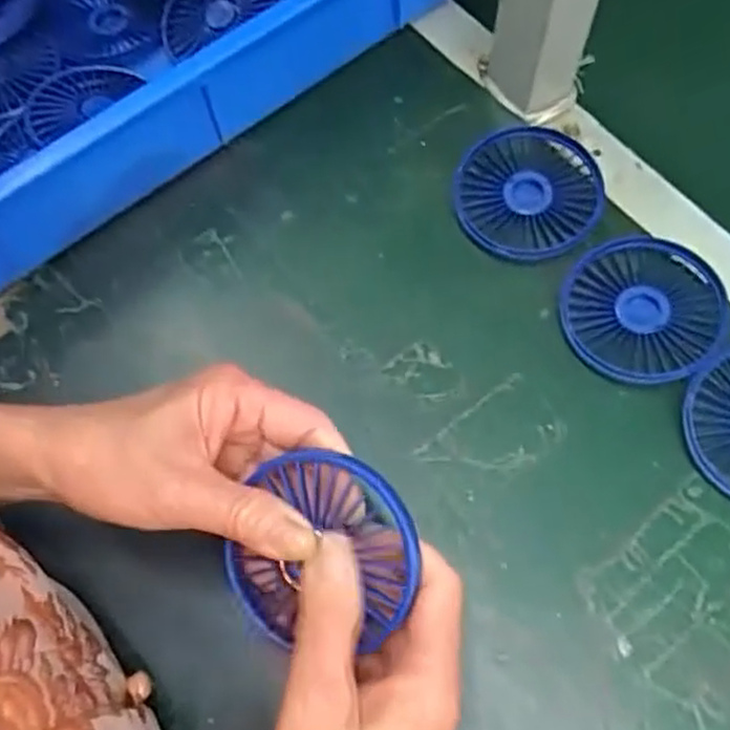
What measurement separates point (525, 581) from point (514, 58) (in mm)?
315

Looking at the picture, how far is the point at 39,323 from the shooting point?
46.2 cm

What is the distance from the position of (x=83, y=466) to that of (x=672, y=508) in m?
0.288

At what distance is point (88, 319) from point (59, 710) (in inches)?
10.47

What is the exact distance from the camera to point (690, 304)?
0.422 metres

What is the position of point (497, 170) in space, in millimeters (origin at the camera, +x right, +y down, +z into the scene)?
(82, -121, 468)

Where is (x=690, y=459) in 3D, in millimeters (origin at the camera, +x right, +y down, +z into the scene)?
(172, 50, 398)

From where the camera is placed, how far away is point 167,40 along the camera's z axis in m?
0.521

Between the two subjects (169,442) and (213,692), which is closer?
(169,442)

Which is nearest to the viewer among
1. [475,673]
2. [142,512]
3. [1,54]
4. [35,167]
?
[142,512]

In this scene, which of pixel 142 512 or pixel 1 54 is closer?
pixel 142 512

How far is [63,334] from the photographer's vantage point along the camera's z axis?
1.508 ft

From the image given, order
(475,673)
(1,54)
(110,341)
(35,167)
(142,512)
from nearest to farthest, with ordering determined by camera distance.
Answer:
(142,512)
(475,673)
(35,167)
(110,341)
(1,54)

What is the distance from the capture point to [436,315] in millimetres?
444

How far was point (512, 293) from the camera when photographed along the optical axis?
44.3 centimetres

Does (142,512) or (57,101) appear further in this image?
(57,101)

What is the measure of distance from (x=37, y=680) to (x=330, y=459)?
5.24 inches

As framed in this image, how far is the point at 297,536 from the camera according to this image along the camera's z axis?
12.15 inches

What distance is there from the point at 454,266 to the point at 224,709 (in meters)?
0.273

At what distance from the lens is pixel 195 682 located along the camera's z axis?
0.370 metres

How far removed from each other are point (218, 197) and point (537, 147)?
0.666 ft

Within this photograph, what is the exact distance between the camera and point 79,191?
44.5cm

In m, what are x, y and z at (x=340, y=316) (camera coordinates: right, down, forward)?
(-0.015, -0.029, 0.449)
